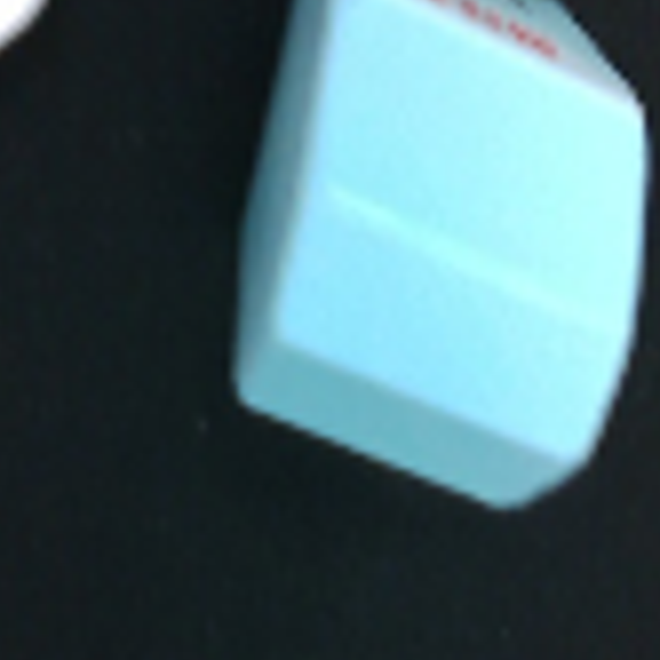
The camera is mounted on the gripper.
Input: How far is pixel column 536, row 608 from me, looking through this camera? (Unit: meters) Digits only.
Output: 0.212
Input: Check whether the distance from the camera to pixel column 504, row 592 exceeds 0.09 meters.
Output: yes
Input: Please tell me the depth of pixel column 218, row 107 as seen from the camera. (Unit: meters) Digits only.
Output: 0.187
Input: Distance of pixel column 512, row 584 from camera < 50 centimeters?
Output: yes
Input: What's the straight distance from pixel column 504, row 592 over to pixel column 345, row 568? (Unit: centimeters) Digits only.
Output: 3.5
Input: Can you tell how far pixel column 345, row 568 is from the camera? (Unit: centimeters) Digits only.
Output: 20.7
